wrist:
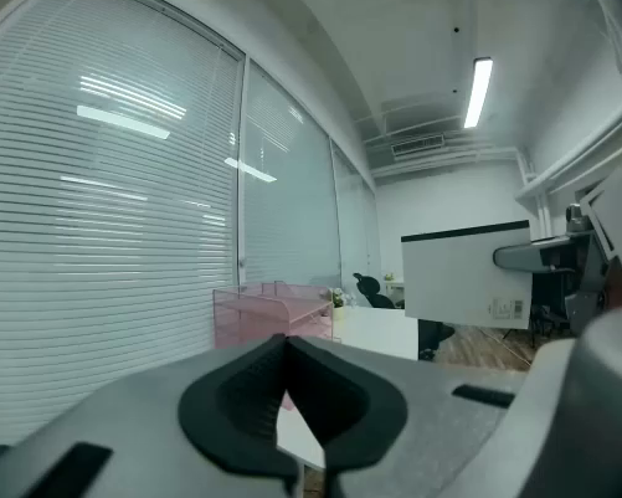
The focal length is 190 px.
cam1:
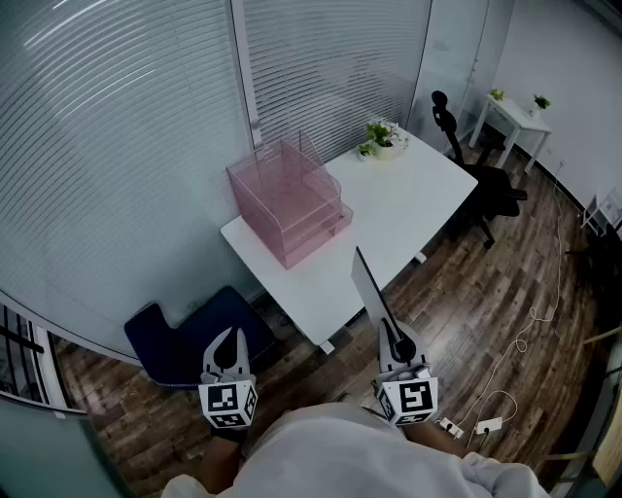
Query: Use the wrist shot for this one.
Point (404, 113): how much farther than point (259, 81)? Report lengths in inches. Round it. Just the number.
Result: 72
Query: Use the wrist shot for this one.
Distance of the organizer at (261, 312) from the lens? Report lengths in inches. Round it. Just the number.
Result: 18
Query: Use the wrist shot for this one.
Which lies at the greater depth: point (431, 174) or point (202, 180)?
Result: point (431, 174)
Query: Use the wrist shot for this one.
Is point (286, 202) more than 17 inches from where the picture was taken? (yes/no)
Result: yes
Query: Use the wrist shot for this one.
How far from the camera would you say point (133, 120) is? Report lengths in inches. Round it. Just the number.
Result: 14
